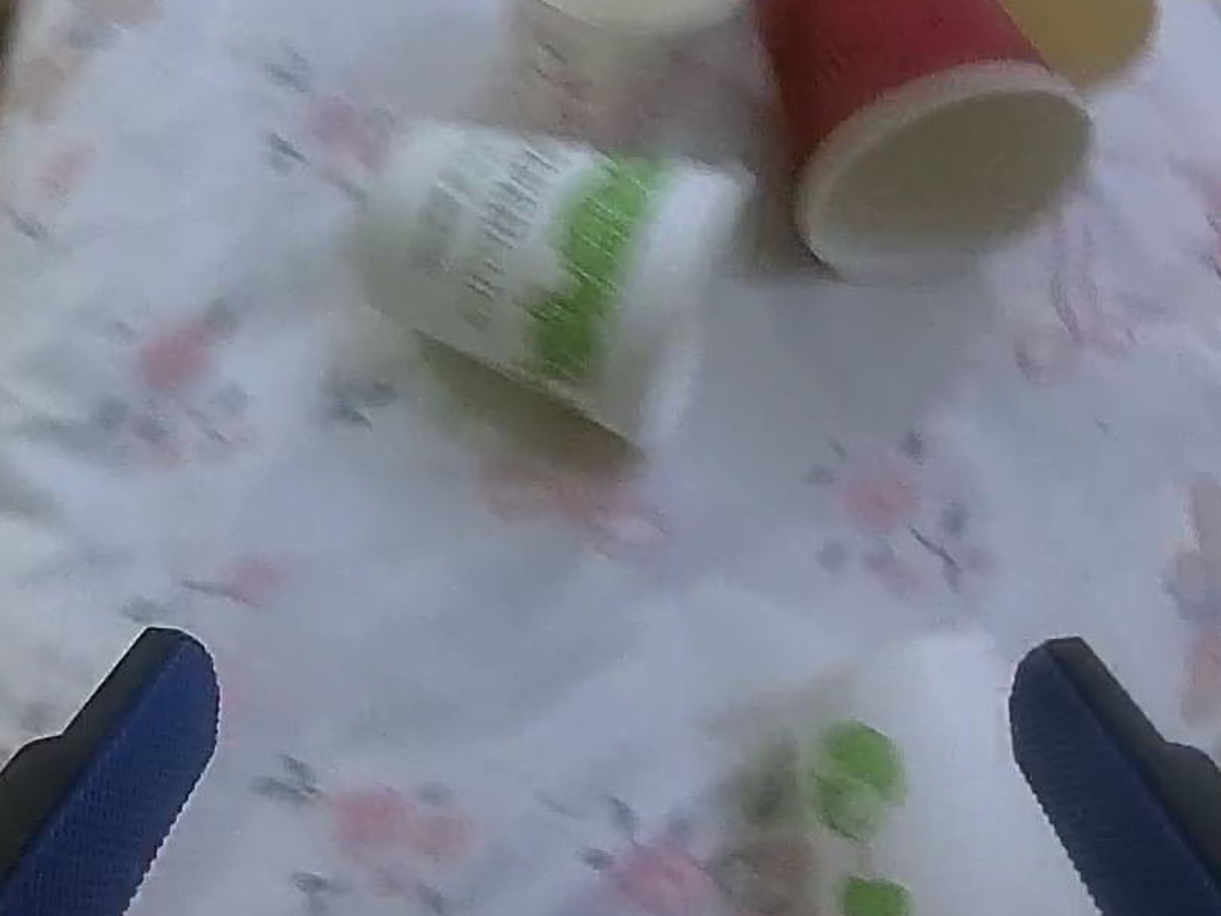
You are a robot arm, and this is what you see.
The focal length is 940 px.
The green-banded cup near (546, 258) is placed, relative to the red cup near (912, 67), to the left in this shot.
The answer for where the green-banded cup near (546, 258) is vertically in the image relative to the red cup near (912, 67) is down.
